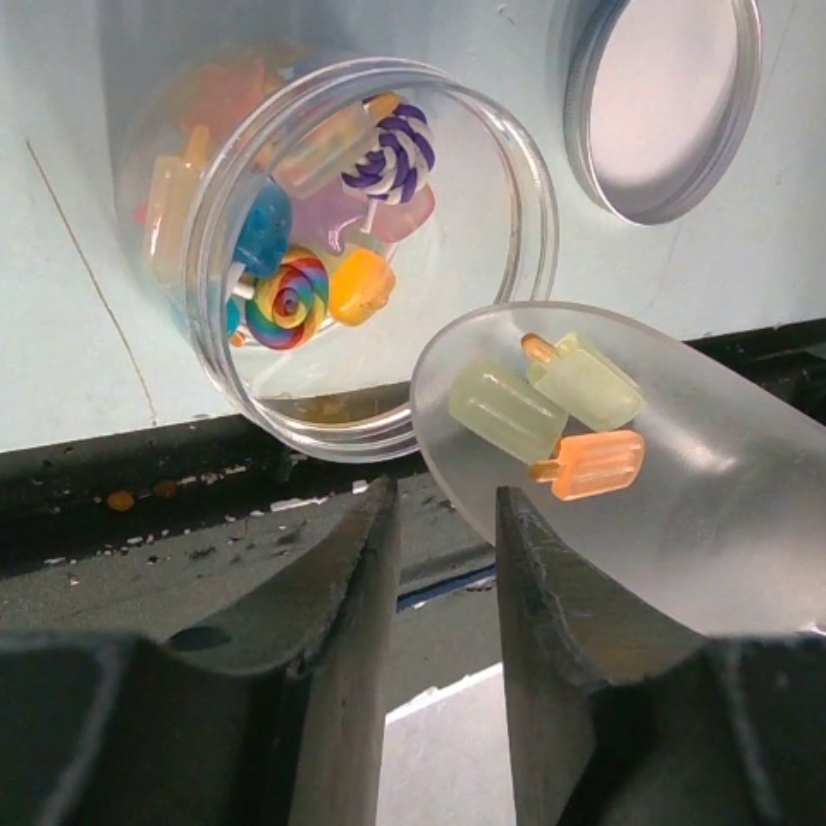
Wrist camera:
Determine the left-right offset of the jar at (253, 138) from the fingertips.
I'd say 32 mm left.

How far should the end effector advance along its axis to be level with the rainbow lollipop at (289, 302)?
62 mm in the pointing direction.

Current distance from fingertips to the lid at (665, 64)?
My estimate: 184 mm.

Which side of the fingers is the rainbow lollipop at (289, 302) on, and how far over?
About 39 mm left.

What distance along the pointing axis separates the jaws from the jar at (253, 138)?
About 38 mm, forward only.

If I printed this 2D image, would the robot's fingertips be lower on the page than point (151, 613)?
No.

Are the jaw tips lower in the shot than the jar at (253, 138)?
Yes.

